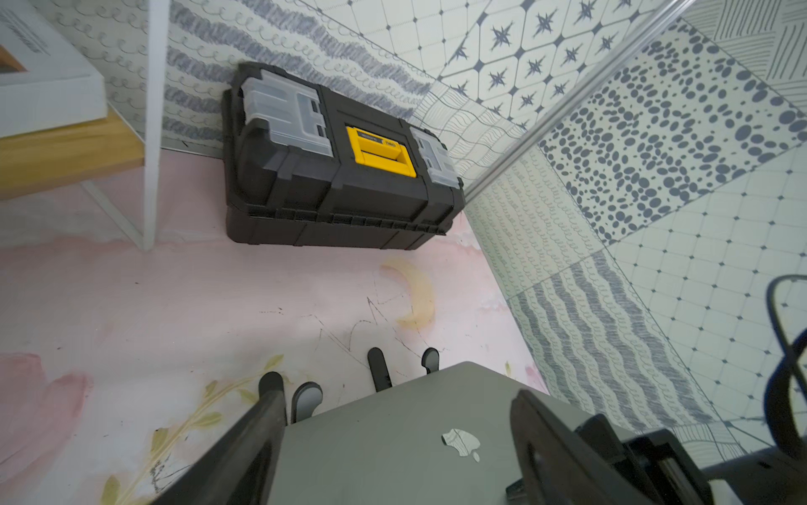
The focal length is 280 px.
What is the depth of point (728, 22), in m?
0.529
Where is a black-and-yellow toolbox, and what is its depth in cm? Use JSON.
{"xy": [343, 177], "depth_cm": 38.7}
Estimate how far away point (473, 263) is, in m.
0.788
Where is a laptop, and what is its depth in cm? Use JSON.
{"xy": [418, 444], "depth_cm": 23.8}
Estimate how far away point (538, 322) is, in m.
0.794
